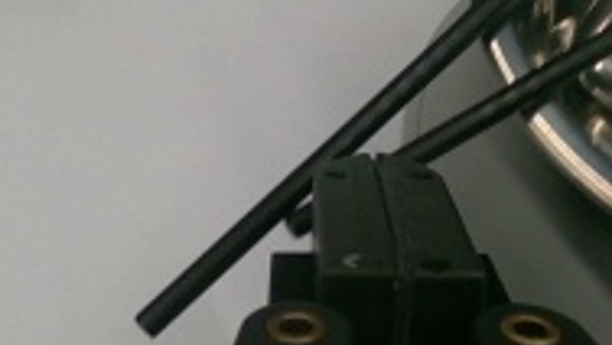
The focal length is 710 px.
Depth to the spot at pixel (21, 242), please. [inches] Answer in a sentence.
Measured from the camera, the spot at pixel (21, 242) is 6.9 inches away.
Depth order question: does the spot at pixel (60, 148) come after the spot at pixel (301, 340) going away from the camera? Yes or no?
yes
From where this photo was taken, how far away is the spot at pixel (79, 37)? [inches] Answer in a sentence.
From the viewpoint of this photo, the spot at pixel (79, 37) is 8.3 inches away.
